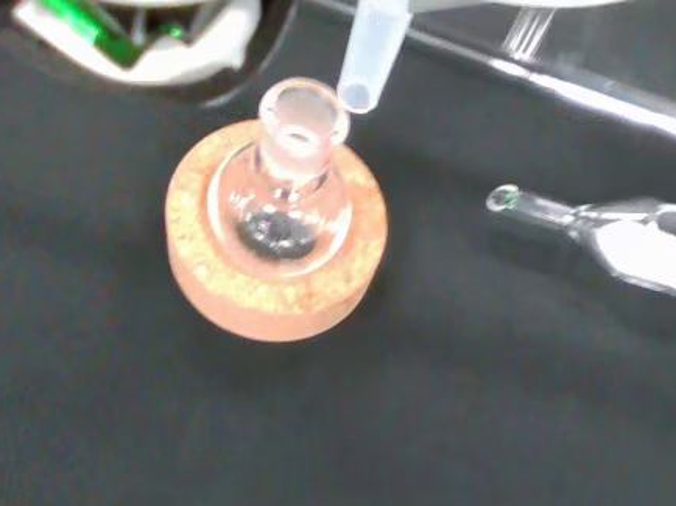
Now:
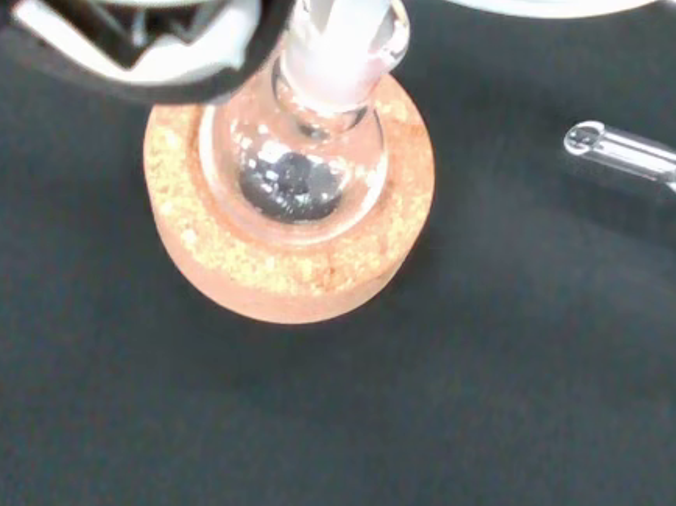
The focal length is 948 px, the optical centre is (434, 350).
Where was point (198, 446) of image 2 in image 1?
[206, 436]
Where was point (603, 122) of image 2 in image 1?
[517, 185]
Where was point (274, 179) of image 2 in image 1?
[264, 230]
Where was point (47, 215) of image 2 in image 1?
[87, 262]
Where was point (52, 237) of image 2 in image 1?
[91, 279]
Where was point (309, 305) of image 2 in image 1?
[292, 323]
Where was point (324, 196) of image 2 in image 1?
[302, 242]
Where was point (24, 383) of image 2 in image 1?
[70, 390]
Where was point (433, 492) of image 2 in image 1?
[392, 471]
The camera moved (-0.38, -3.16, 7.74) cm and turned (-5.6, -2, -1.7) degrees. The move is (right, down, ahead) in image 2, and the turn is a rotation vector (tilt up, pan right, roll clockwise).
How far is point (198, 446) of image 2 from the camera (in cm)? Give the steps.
In image 1: (206, 436)
Lens distortion: small
Without the rotation = (206, 436) rotated by (5.6, 2, 1.7) degrees = (240, 337)
Parallax in y = 337 − 446 = -109 px
Pixels from centre = 337 − 350 = -13 px
Depth = (focal length × move down − pixels from centre × move ahead) ÷ parallax = (948 × (-3.16) − (-13) × 7.74) ÷ (-109) = (-2995.68 − (-100.62)) ÷ (-109) = -2895.06 ÷ (-109) = 26.6 cm
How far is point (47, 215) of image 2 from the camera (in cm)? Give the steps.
In image 1: (87, 262)
Lens distortion: small
Without the rotation = (87, 262) rotated by (5.6, 2, 1.7) degrees = (124, 159)
Parallax in x = 124 − 47 = 77 px
Pixels from centre = 124 − 434 = -310 px
Depth = (focal length × move right − pixels from centre × move ahead) ÷ parallax = (948 × (-0.38) − (-310) × 7.74) ÷ 77 = (-360.24 − (-2399.4)) ÷ 77 = 2039.16 ÷ 77 = 26.5 cm
